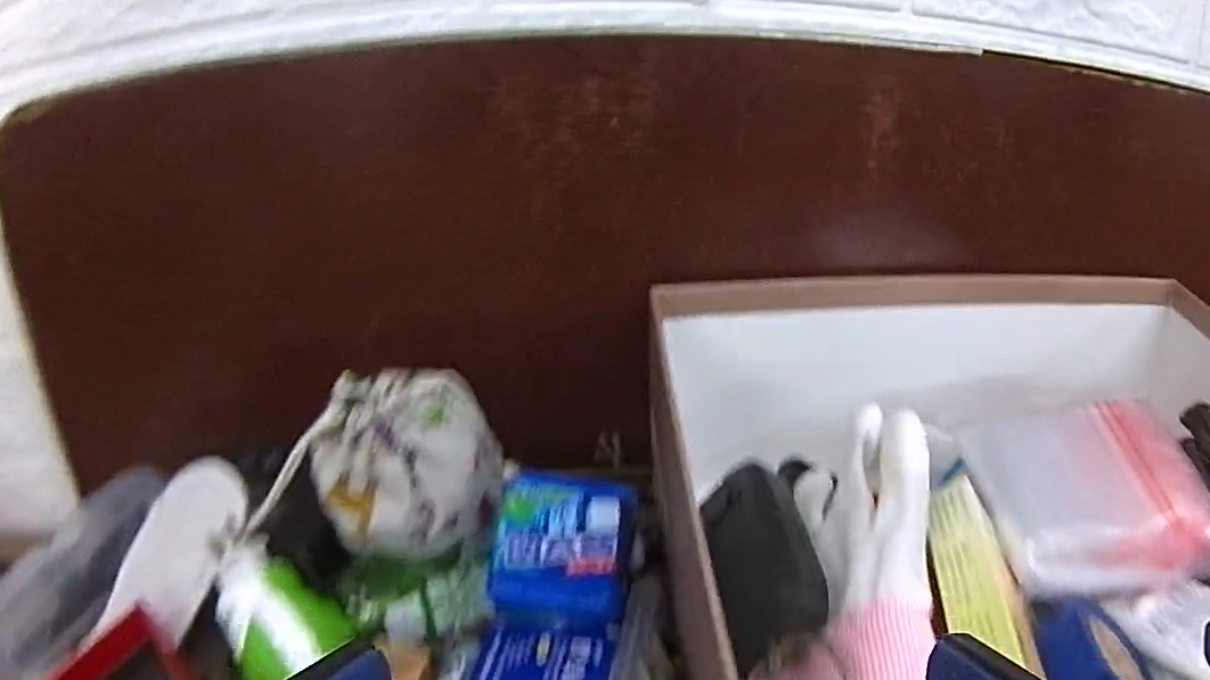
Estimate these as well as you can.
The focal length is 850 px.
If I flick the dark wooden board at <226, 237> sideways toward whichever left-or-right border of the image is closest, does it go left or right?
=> Left
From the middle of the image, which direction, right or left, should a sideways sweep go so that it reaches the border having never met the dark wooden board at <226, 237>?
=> Right
